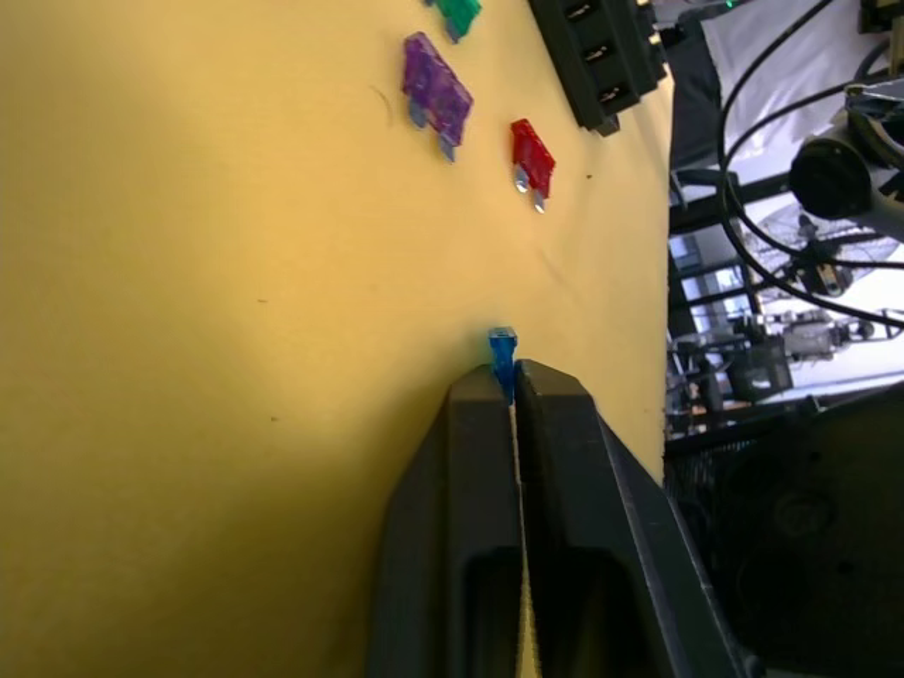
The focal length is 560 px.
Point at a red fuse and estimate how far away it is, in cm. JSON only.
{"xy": [531, 161], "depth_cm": 14.3}
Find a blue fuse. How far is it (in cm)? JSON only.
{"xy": [503, 339], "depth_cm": 9.9}
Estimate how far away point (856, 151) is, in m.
0.38
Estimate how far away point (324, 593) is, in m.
0.06
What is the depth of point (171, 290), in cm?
5.8
